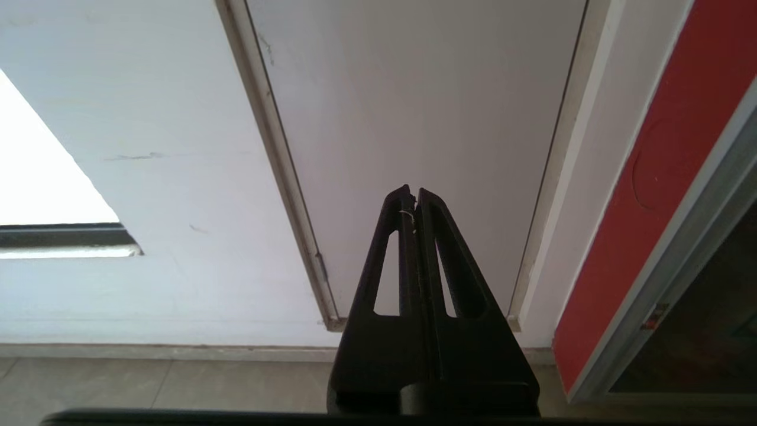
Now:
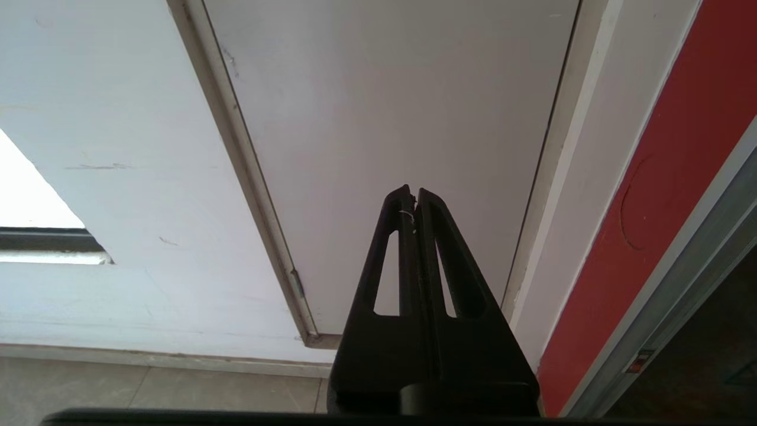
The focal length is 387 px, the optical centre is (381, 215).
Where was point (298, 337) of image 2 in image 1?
[320, 321]
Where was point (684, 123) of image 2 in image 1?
[691, 87]
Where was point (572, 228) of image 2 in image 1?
[586, 197]
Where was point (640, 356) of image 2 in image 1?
[655, 311]
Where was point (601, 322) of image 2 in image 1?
[617, 283]
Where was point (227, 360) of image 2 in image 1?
[250, 348]
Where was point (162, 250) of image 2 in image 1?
[192, 238]
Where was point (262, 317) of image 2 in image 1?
[286, 302]
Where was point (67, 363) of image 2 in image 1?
[90, 360]
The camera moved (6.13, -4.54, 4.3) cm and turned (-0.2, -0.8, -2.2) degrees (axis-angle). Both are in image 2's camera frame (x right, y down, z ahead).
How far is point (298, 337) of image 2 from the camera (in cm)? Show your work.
Match in image 1: (320, 321)
Lens distortion: small
Without the rotation = (320, 321) rotated by (0.2, 0.8, 2.2) degrees = (322, 317)
Shift in x = 322 - 298 = 24 px
Pixels from centre = 322 - 381 = -59 px
Depth = (focal length * move right - pixels from centre * move ahead) / shift = (387 * 6.13 - (-59) * 4.3) / 24 = (2372.31 - (-253.7)) / 24 = 2626.01 / 24 = 109.4 cm
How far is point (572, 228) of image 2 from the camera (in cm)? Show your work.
Match in image 1: (586, 197)
Lens distortion: small
Without the rotation = (586, 197) rotated by (0.2, 0.8, 2.2) degrees = (594, 204)
Shift in y = 204 - 228 = -24 px
Pixels from centre = 204 - 215 = -11 px
Depth = (focal length * move down - pixels from centre * move ahead) / shift = (387 * (-4.54) - (-11) * 4.3) / (-24) = (-1756.98 - (-47.3)) / (-24) = -1709.68 / (-24) = 71.2 cm
